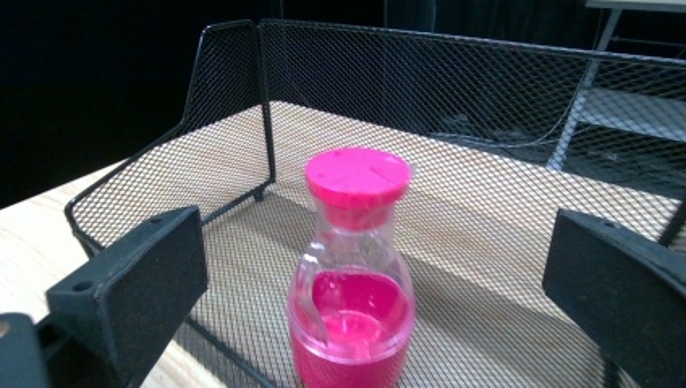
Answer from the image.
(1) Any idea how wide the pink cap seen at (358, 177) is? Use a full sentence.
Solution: In reality, the pink cap seen at (358, 177) is 3.6 cm wide.
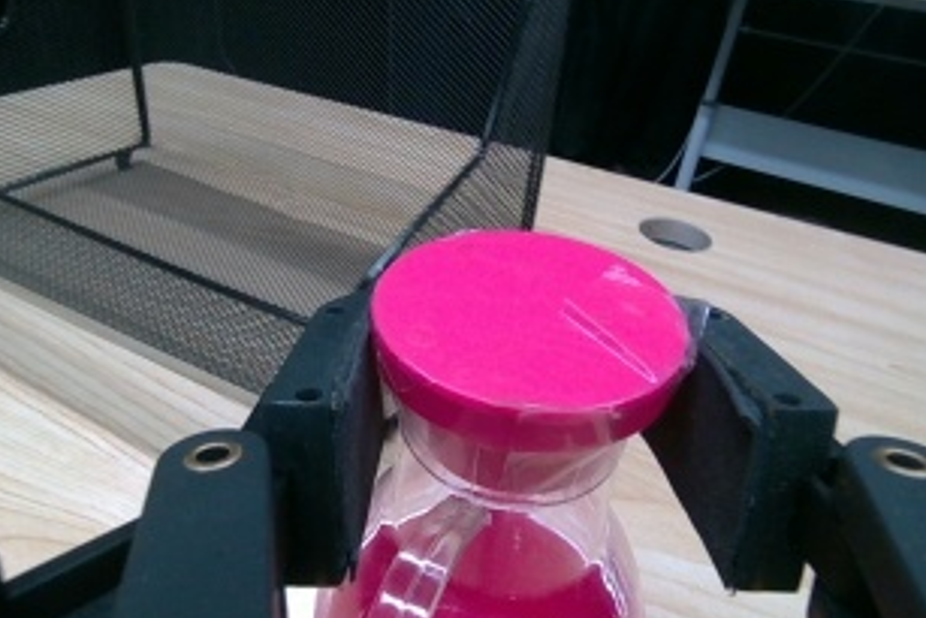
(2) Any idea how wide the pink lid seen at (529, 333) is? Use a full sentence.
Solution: In reality, the pink lid seen at (529, 333) is 3.5 cm wide.
